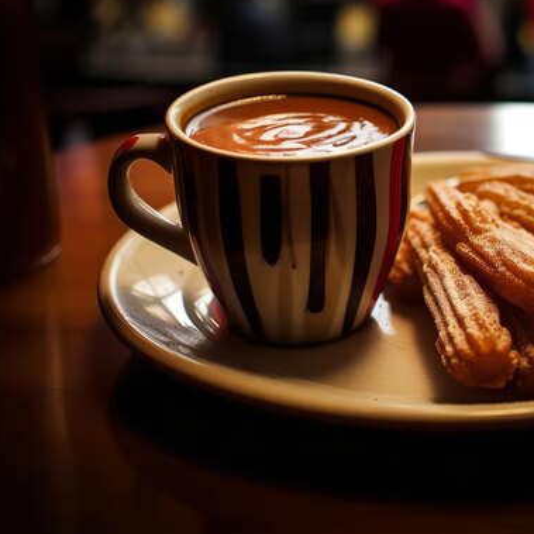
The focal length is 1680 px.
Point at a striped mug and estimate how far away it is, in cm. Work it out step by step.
Location: (281, 207)
Edges: (114, 157), (396, 247)
Size in pixels = sqrt((396 - 114)^2 + (247 - 157)^2) = 296 px
Real size ≈ 10.6 cm
Distance = focal length * real size / size in pixels = 1680 * 10.6 / 296 = 60.2 cm
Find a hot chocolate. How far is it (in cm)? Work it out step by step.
Location: (290, 126)
Edges: (186, 128), (398, 126)
Size in pixels = sqrt((398 - 186)^2 + (128 - 126)^2) = 212 px
Real size ≈ 7.9 cm
Distance = focal length * real size / size in pixels = 1680 * 7.9 / 212 = 62.6 cm
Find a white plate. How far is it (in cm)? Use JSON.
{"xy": [369, 355], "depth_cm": 61.4}
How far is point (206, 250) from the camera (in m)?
0.61
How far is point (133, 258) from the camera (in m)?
0.67
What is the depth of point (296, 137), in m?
0.61
